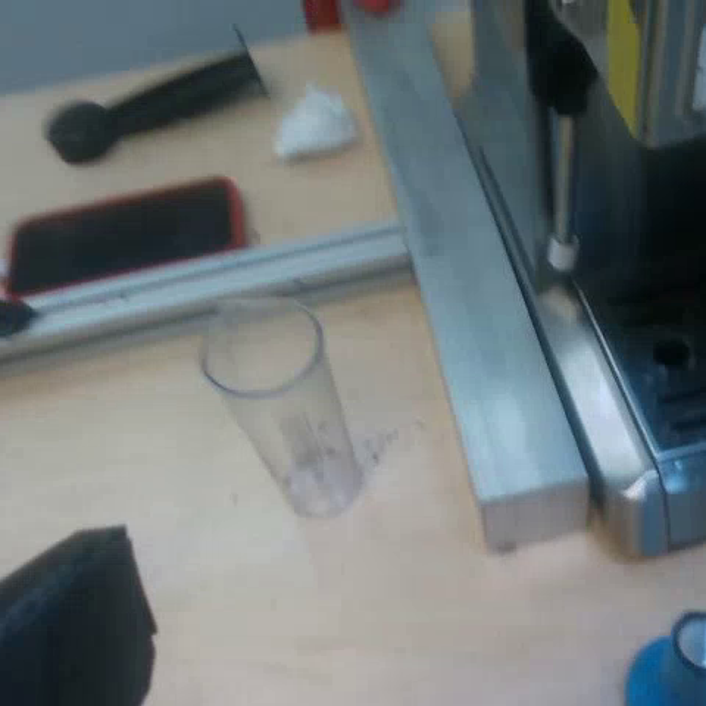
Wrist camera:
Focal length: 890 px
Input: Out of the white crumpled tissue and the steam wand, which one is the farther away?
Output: The more distant is the white crumpled tissue.
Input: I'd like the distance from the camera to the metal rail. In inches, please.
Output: The camera is 18.3 inches from the metal rail.
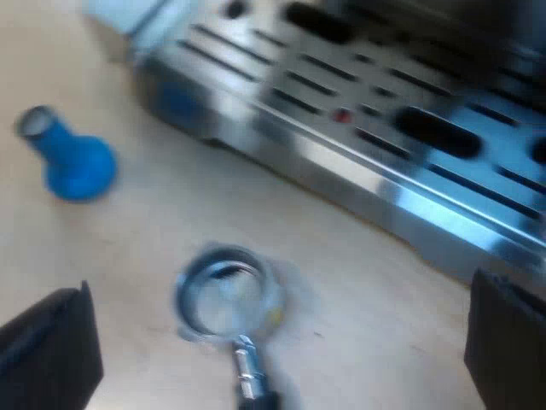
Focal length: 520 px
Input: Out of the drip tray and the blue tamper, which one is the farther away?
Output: The more distant is the blue tamper.
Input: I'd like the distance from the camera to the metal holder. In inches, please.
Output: The camera is 13.2 inches from the metal holder.
